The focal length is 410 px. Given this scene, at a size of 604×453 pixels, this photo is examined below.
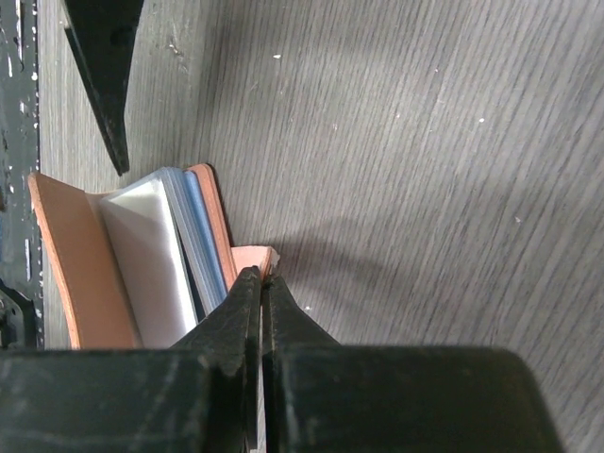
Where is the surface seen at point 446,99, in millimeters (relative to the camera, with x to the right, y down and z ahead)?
(45, -40, 133)

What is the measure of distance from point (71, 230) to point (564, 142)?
18.0 cm

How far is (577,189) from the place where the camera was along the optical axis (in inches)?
4.79

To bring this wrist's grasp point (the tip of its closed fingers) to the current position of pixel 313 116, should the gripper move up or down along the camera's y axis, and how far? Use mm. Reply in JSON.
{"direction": "up", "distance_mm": 62}

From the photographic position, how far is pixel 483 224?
136mm

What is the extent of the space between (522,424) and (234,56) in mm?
167

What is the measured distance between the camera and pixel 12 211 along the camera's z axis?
0.30 m

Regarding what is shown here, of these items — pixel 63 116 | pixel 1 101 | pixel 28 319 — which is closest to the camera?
pixel 63 116

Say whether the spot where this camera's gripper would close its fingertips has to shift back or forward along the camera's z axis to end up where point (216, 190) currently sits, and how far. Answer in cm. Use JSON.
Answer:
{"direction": "forward", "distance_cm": 4.0}

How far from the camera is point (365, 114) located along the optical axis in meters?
0.15

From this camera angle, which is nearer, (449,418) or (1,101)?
(449,418)

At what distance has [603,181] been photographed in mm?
118

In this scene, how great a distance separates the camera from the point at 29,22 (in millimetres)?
232

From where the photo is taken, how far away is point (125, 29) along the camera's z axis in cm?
11.9

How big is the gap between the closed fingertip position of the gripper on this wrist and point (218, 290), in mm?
47

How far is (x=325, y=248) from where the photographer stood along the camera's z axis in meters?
0.17

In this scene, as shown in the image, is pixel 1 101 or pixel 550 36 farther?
pixel 1 101

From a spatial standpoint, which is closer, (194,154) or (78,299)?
(78,299)

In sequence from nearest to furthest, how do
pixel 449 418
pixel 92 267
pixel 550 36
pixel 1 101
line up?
pixel 449 418, pixel 550 36, pixel 92 267, pixel 1 101

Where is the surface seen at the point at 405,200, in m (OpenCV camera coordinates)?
(0.036, -0.009, 0.147)

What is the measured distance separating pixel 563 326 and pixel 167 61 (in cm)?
18.8

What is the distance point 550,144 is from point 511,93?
0.02 metres

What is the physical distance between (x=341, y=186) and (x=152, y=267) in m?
0.10

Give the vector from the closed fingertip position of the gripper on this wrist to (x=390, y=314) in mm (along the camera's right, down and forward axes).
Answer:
(48, 14, 11)

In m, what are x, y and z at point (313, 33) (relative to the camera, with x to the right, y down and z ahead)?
(0.004, -0.070, 0.149)

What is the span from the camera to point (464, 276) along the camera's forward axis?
0.468 ft
